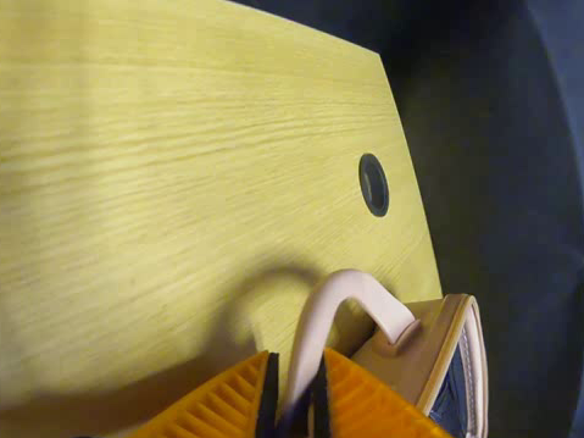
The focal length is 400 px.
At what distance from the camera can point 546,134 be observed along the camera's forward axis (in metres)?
0.280

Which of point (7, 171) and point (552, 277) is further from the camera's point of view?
point (552, 277)

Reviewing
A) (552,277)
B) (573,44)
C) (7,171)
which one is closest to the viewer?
(7,171)

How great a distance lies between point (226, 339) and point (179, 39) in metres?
0.139

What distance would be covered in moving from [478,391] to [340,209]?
186 millimetres

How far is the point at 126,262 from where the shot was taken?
115 mm

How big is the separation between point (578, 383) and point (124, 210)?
1.626 ft

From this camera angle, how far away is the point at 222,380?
120 millimetres

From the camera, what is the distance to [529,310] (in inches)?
13.40

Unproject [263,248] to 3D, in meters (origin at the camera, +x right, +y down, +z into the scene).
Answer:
(-0.013, 0.015, 0.171)

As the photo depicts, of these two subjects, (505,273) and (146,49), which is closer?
(146,49)

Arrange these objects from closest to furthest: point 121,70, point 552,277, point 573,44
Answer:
1. point 121,70
2. point 573,44
3. point 552,277

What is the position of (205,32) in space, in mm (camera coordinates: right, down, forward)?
(-40, -94, 151)

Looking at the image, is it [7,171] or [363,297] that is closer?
[7,171]

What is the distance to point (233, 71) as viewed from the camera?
165mm

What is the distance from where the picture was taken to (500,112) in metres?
0.297

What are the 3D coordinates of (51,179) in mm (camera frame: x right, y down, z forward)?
(-70, -11, 97)

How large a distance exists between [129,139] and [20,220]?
0.159 feet

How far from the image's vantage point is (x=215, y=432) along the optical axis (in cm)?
9.1

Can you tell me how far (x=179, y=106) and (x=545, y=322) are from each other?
1.337 ft

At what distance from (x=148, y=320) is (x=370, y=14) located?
0.355 meters

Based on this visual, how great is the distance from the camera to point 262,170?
0.576 ft

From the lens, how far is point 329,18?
343mm
